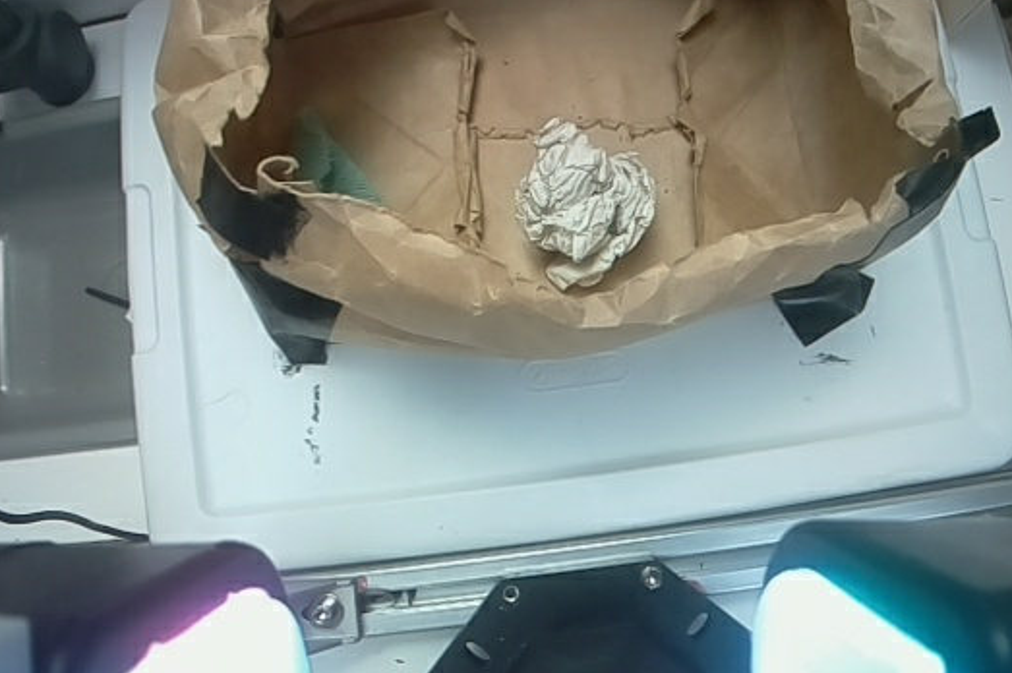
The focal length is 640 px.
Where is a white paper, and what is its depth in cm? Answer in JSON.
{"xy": [589, 204], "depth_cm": 26.7}
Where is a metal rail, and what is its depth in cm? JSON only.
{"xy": [728, 552], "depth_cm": 28.8}
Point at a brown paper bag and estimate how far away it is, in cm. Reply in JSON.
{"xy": [209, 57], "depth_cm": 19.9}
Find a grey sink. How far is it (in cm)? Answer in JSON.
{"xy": [12, 292], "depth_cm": 39.2}
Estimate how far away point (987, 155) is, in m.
0.299
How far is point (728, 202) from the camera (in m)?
0.298
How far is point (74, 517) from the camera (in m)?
0.321
